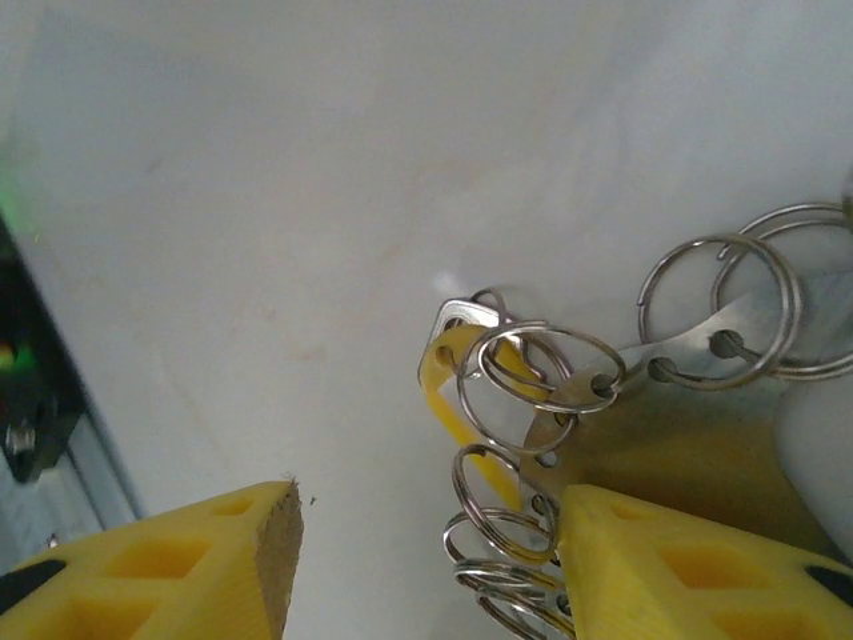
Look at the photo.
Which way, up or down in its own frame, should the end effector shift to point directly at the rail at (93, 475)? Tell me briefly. Go down.
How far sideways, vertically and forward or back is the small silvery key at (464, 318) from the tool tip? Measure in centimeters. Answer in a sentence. Go 0.6 cm to the right, 2.6 cm up and 2.5 cm forward.
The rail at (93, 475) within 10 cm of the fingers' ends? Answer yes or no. No.
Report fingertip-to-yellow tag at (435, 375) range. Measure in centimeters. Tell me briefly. It measures 2.7 cm.
